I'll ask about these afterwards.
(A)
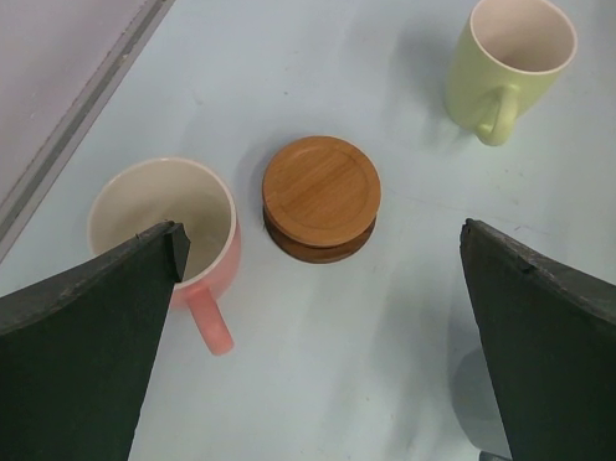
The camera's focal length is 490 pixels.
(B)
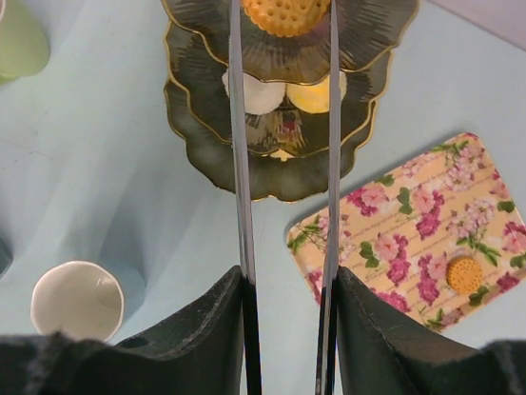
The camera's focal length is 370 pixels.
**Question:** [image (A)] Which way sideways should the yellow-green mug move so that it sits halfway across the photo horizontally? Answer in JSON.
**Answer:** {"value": "left"}

